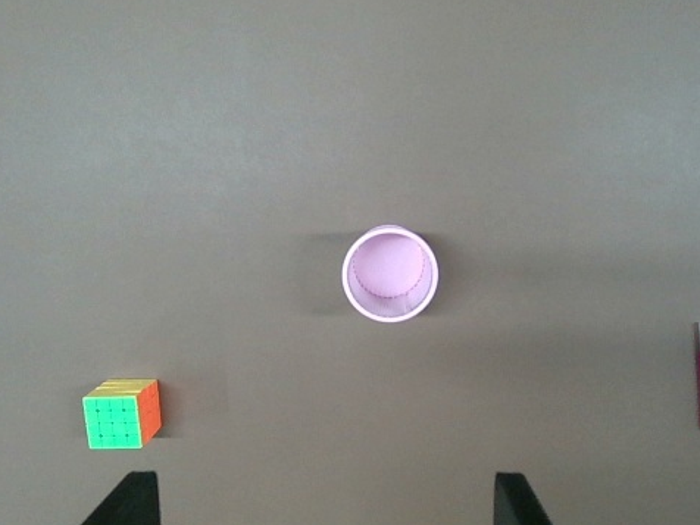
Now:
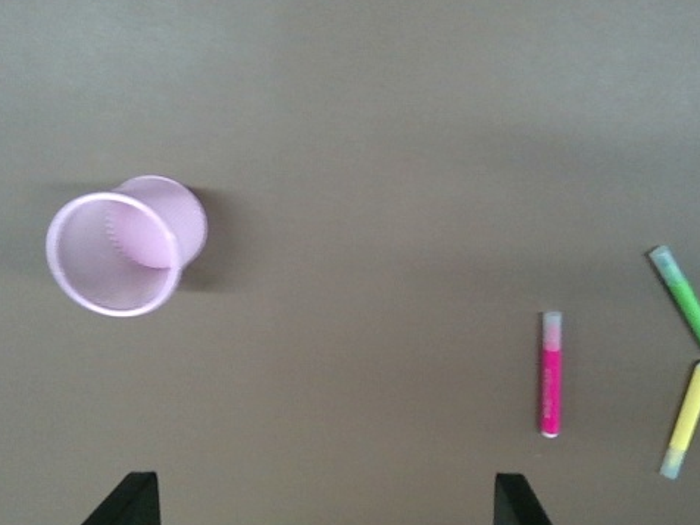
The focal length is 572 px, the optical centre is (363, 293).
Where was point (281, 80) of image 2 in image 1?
[487, 149]
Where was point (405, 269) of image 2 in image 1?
[582, 290]
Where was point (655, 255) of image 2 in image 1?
out of view
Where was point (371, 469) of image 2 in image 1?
[555, 470]
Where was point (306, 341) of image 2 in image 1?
[502, 354]
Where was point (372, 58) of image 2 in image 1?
[555, 130]
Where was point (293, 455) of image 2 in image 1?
[489, 457]
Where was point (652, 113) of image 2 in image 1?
out of view
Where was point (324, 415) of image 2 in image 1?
[516, 419]
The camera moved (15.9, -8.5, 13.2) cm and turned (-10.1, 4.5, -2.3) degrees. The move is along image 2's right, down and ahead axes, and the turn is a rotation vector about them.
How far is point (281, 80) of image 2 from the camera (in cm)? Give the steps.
In image 1: (487, 149)
Lens distortion: small
With the camera's turn undone = (487, 149) rotated by (10.1, -4.5, 2.3) degrees = (455, 43)
Parallax in x = 455 - 281 = 174 px
Pixels from centre = 455 - 363 = 92 px
Depth = (focal length * move right - pixels from centre * move ahead) / parallax = (572 * 15.9 - 92 * 13.2) / 174 = (9094.8 - 1214.4) / 174 = 7880.4 / 174 = 45.3 cm
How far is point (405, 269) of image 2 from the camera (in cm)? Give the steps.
In image 1: (582, 290)
Lens distortion: small
With the camera's turn undone = (582, 290) rotated by (10.1, -4.5, 2.3) degrees = (537, 197)
Parallax in x = 537 - 405 = 132 px
Pixels from centre = 537 - 363 = 174 px
Depth = (focal length * move right - pixels from centre * move ahead) / parallax = (572 * 15.9 - 174 * 13.2) / 132 = (9094.8 - 2296.8) / 132 = 6798 / 132 = 51.5 cm
